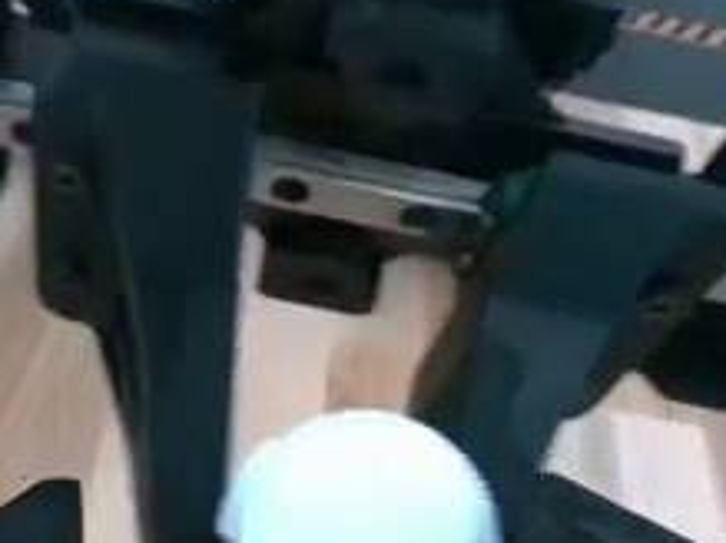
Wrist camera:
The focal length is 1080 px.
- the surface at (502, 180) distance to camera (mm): 166
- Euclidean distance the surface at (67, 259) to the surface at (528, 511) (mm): 84
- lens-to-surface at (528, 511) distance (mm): 102
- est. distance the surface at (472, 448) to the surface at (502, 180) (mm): 48
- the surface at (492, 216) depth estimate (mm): 165
